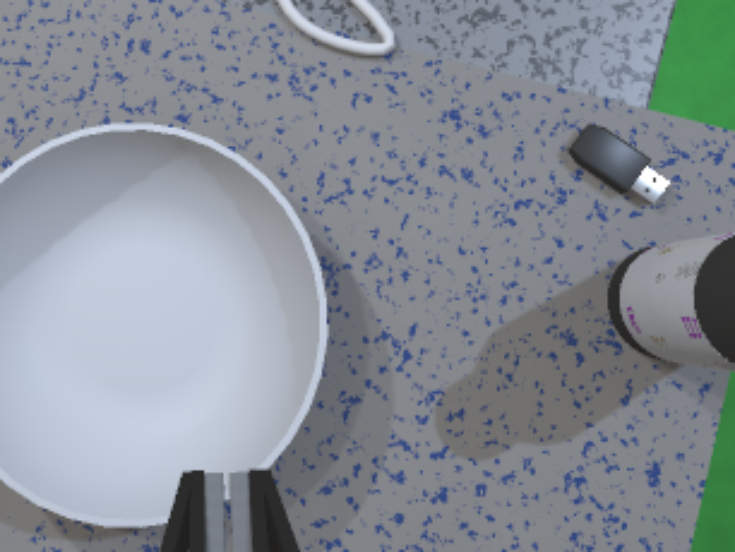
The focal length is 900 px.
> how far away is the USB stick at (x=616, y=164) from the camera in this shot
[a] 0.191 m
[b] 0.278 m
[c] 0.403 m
c
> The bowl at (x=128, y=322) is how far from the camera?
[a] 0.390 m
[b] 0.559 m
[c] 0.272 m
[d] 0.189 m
a
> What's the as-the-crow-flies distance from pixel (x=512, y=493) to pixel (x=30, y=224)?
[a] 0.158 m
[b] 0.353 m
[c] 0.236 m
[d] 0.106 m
c
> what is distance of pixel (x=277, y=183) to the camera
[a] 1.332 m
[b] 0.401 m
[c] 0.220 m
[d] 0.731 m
b
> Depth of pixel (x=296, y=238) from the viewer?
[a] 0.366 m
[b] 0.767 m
a
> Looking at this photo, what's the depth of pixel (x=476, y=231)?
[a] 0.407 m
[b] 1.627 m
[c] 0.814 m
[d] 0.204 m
a
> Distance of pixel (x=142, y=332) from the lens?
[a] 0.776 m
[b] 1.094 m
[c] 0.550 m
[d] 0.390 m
d
